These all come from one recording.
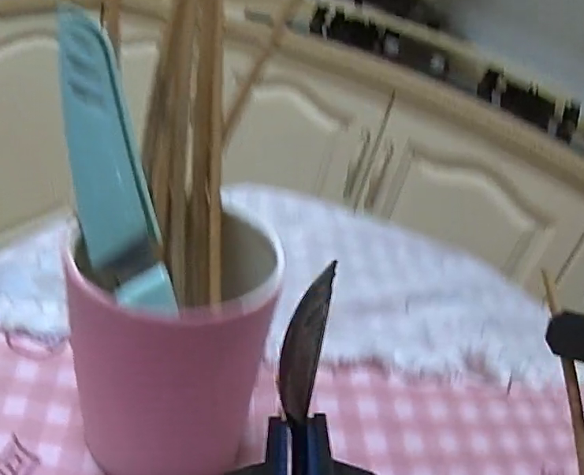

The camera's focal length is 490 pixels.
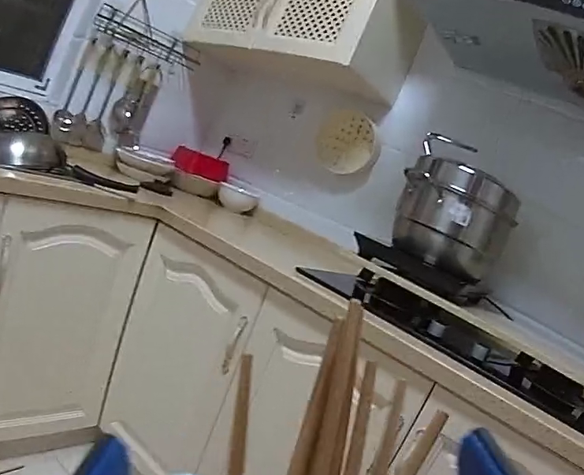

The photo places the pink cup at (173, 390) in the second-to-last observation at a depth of 6.1 in.
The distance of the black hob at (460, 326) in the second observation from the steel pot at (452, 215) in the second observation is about 9.8 in.
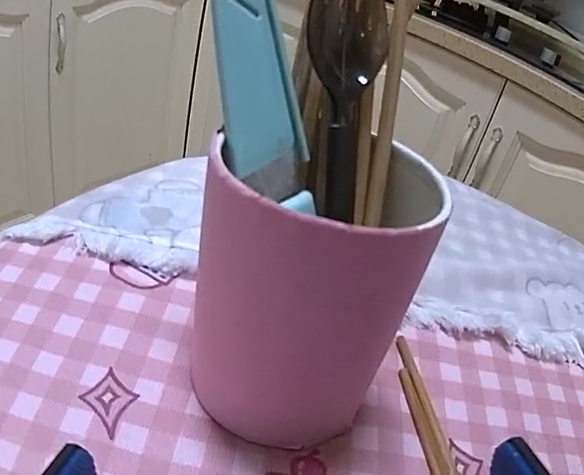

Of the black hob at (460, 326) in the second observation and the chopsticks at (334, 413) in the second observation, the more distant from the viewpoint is the black hob.
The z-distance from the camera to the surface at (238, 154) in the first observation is 41.3 in.
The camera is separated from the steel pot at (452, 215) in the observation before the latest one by 40.1 in.
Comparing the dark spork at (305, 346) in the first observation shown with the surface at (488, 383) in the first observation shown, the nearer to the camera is the dark spork at (305, 346) in the first observation shown.
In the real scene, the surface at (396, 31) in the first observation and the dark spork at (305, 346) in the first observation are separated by 36.5 in, point to point.
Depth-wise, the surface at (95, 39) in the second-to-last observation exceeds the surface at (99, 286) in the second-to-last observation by 11.2 in.
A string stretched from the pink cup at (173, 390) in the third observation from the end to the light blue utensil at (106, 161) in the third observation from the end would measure 3.4 in.
